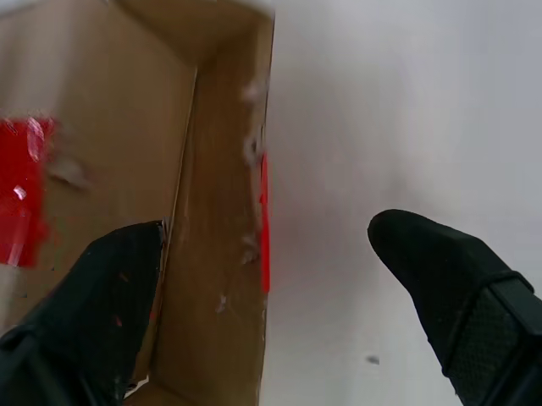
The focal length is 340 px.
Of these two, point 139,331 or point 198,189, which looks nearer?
point 139,331

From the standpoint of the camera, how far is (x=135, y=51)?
0.427 feet

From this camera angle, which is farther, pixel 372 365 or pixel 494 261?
pixel 372 365

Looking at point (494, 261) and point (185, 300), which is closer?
point (494, 261)

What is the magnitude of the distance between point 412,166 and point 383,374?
7.5 cm

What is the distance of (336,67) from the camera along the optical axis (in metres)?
0.144

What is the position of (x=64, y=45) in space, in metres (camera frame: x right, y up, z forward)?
(-0.066, 0.053, 0.111)

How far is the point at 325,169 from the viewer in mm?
136

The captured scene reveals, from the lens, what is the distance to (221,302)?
0.377 ft

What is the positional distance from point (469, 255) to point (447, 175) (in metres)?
0.062

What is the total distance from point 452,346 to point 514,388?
0.50 inches

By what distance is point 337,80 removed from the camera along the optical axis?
143 mm

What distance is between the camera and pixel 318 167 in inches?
5.42

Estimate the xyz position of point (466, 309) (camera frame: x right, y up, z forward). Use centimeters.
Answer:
(4.0, -2.1, 6.4)

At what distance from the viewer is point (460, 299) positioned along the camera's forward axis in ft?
0.217

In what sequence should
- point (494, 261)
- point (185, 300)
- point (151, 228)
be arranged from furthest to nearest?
point (185, 300) → point (151, 228) → point (494, 261)

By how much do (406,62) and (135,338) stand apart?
0.451ft

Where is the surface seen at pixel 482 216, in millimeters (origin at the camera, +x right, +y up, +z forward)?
(75, -5, 112)

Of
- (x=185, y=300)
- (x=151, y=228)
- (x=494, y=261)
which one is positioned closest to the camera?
(x=494, y=261)

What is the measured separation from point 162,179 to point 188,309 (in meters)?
0.054

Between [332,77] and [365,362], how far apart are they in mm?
113

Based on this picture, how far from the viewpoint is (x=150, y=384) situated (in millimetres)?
125

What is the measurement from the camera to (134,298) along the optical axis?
7.5 centimetres
